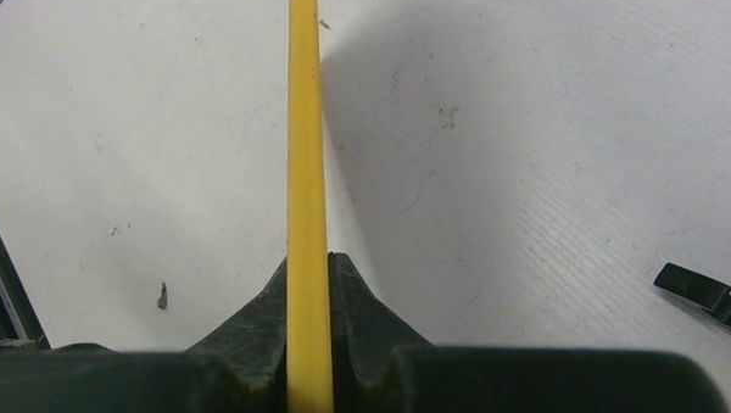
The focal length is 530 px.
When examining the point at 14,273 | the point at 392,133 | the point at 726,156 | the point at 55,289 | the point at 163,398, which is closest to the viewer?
the point at 163,398

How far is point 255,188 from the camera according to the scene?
382 mm

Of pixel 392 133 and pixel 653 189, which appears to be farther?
pixel 392 133

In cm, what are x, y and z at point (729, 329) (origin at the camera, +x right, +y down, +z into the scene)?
(17.1, 5.8, 26.0)

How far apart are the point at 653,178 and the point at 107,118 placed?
0.426m

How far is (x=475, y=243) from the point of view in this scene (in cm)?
31.4

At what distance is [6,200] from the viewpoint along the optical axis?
1.604 ft

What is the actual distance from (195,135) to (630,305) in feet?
1.056

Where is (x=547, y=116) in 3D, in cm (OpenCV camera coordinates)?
(10.6, -5.3, 31.5)

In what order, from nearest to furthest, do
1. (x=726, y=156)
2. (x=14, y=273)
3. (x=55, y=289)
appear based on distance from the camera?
(x=726, y=156) < (x=55, y=289) < (x=14, y=273)

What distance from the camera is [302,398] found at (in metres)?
0.074

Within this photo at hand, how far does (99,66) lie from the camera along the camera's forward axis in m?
0.481

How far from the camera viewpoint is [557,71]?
0.319 m

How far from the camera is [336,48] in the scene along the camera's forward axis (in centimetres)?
38.3

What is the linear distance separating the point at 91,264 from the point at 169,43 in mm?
202

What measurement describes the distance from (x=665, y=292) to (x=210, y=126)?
0.324 metres

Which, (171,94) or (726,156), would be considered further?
(171,94)

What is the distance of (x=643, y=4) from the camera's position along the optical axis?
1.014ft

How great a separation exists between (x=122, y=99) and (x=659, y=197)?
1.378ft

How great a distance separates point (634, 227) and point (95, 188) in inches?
16.13

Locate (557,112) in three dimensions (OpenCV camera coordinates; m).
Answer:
(0.111, -0.055, 0.314)

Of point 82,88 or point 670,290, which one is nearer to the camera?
point 670,290

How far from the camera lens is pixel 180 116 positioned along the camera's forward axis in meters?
0.426
